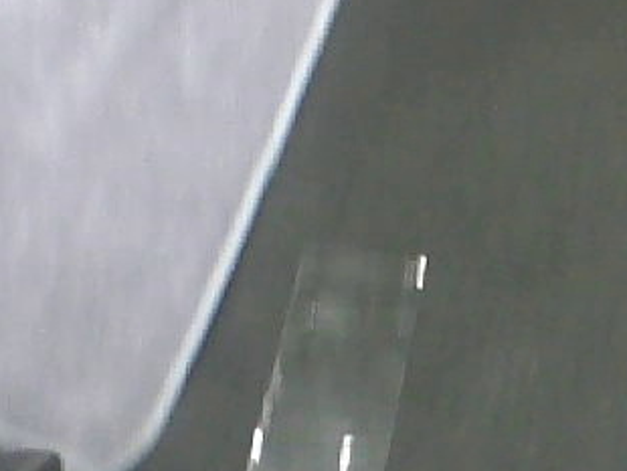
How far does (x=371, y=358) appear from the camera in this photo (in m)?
0.349

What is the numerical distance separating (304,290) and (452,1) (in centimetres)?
13.8

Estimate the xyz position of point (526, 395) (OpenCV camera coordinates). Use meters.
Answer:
(0.073, 0.055, 0.339)

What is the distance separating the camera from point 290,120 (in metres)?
0.392

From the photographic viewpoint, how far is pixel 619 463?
32.6cm

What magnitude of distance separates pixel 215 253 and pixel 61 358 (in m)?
0.064

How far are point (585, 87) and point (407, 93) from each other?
70 millimetres

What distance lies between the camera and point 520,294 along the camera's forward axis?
35.5cm

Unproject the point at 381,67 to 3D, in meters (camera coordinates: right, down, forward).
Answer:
(0.027, -0.066, 0.399)

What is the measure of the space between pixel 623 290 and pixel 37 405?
20.6 centimetres

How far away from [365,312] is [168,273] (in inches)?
2.83

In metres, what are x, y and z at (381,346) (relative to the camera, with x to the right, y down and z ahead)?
(0.024, 0.039, 0.350)

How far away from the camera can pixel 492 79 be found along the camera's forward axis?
15.49 inches

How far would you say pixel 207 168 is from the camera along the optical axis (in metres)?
0.385

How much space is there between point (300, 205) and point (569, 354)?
0.367 ft

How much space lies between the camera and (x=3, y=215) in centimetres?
38.3

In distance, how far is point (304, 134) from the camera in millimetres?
389

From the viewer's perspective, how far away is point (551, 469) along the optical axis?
327 mm
